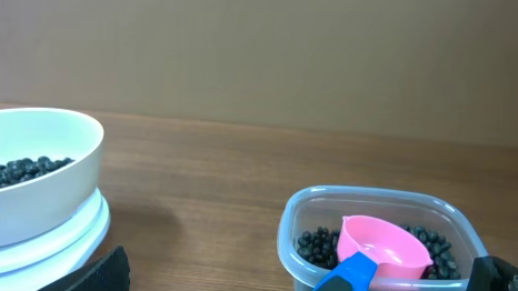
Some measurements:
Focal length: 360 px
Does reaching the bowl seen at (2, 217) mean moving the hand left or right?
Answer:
left
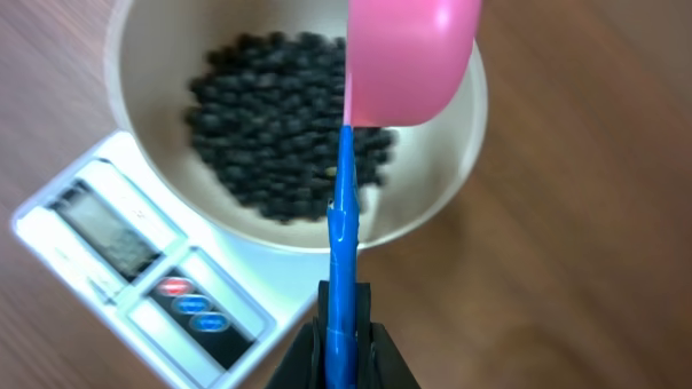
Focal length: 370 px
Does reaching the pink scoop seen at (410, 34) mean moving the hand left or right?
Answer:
right
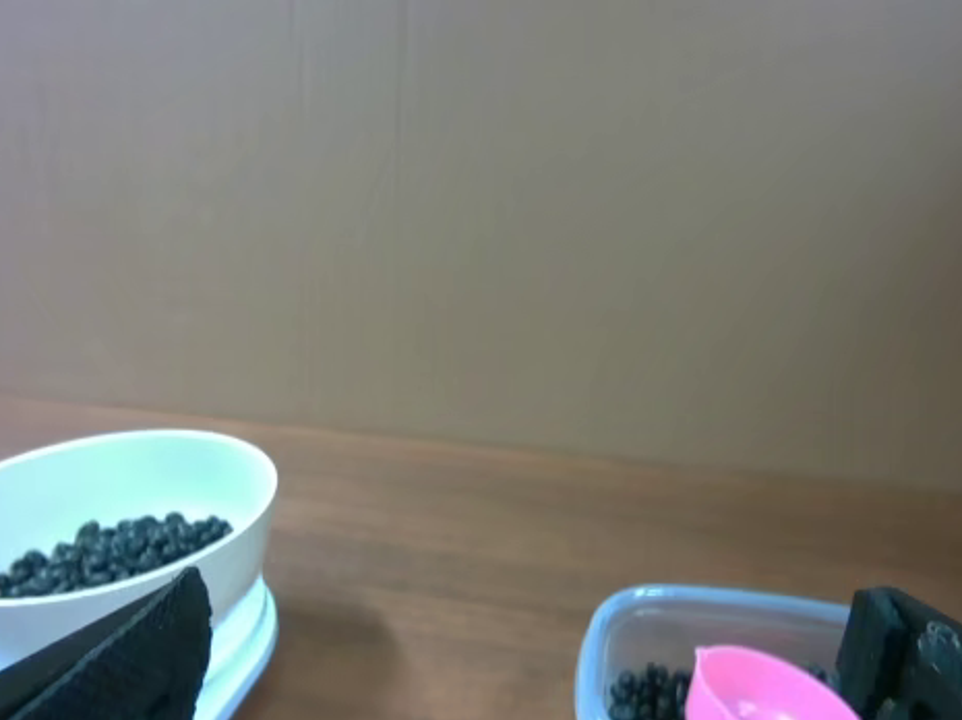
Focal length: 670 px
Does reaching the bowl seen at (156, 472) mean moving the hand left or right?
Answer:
left
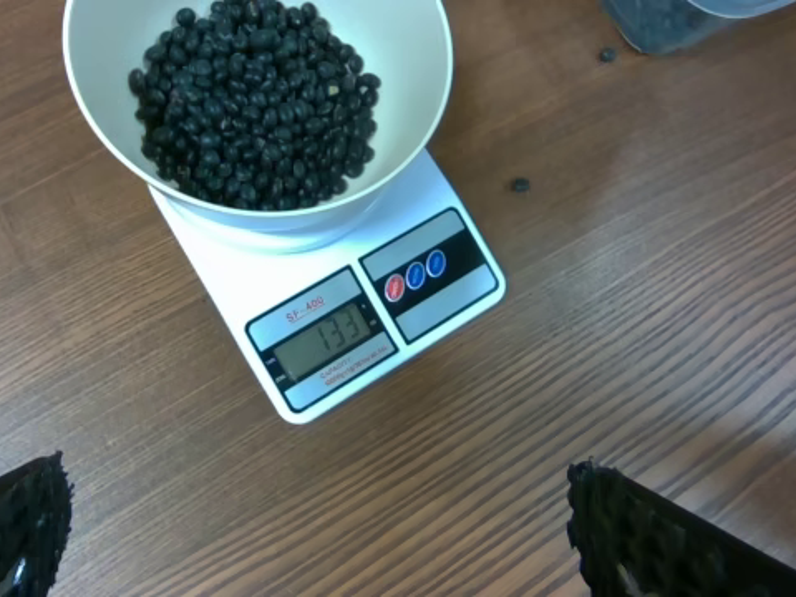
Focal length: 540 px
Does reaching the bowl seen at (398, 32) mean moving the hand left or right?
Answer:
right
